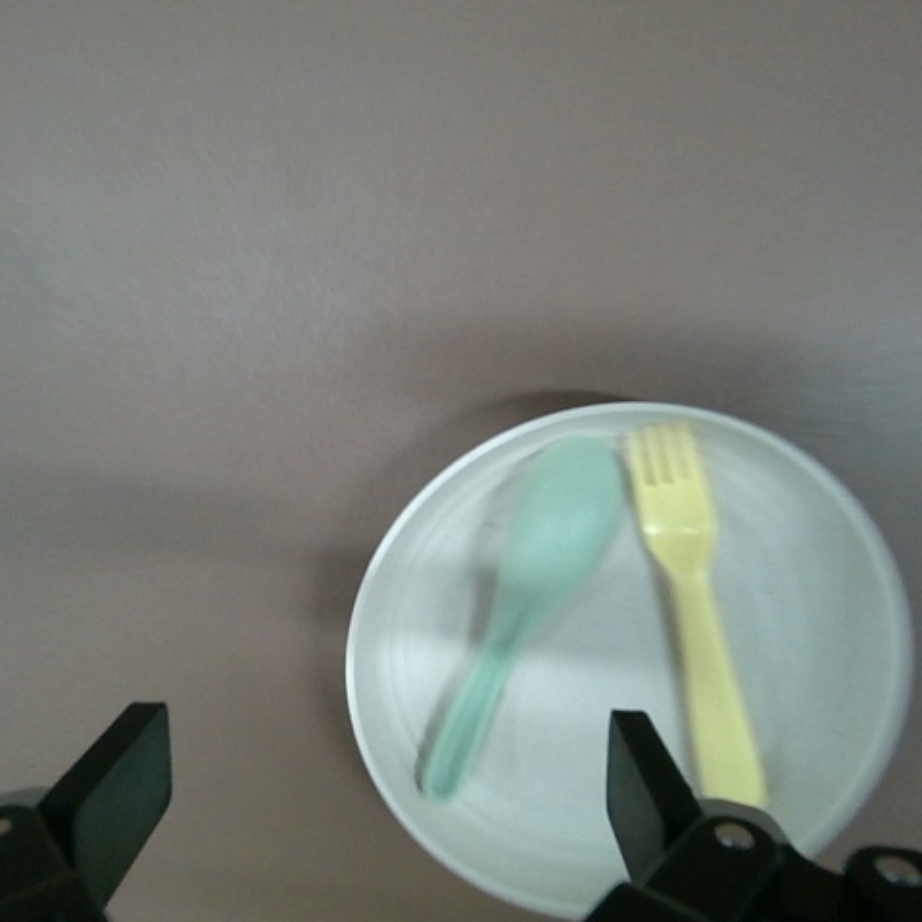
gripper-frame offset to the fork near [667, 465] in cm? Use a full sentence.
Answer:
Reaching the fork near [667, 465] means the fingers travel 9.5 cm to the right, 5.4 cm up and 11.3 cm forward.
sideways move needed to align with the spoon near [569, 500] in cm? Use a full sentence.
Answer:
To be in line with the spoon near [569, 500], the fingertips should slide 5.8 cm to the right.
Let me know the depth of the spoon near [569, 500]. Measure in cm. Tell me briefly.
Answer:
The spoon near [569, 500] is at a depth of 26.7 cm.
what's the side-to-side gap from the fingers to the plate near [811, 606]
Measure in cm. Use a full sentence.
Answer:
The TCP must translate sideways to align with the plate near [811, 606], by 15.5 cm to the right.
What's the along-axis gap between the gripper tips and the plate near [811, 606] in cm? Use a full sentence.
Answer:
The gripper's remaining advance to be level with the plate near [811, 606] is 12.1 cm.
